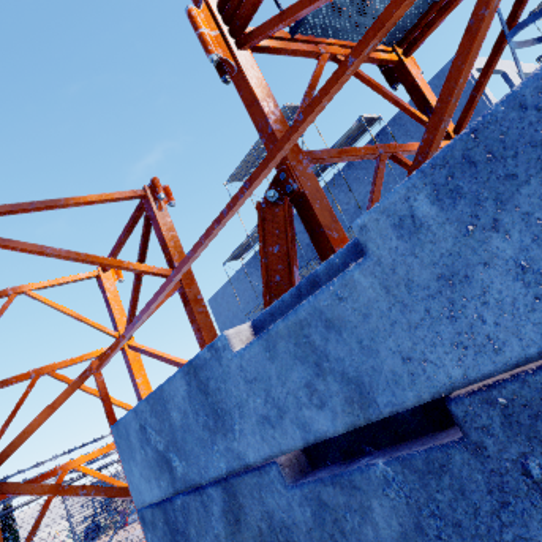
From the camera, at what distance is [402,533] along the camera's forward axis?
1.51m

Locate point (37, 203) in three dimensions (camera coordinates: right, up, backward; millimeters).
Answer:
(-2483, 758, -5571)

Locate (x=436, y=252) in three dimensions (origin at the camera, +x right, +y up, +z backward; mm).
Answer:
(403, 49, -1200)

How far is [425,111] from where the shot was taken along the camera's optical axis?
5.22 meters

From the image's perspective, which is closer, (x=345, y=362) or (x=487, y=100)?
(x=345, y=362)

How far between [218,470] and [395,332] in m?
1.32

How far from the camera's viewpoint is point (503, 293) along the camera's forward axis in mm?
1089

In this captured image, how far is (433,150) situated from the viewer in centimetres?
278

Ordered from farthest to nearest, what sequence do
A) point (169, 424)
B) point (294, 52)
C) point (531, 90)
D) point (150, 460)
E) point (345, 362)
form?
1. point (294, 52)
2. point (150, 460)
3. point (169, 424)
4. point (345, 362)
5. point (531, 90)

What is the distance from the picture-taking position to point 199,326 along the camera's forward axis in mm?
5832

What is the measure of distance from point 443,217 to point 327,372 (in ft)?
2.21

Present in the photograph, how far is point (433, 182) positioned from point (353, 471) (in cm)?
95

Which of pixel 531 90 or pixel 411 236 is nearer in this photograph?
pixel 531 90

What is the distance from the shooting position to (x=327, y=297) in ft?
5.07

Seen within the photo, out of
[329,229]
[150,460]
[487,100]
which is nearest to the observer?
[150,460]

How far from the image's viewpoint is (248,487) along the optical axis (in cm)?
216

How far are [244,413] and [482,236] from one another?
129cm

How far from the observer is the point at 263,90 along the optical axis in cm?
386

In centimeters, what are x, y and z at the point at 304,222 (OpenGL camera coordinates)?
(25, 37, -367)

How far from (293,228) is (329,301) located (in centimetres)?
222

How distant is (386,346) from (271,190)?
246 centimetres

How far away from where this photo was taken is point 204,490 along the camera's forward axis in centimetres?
249
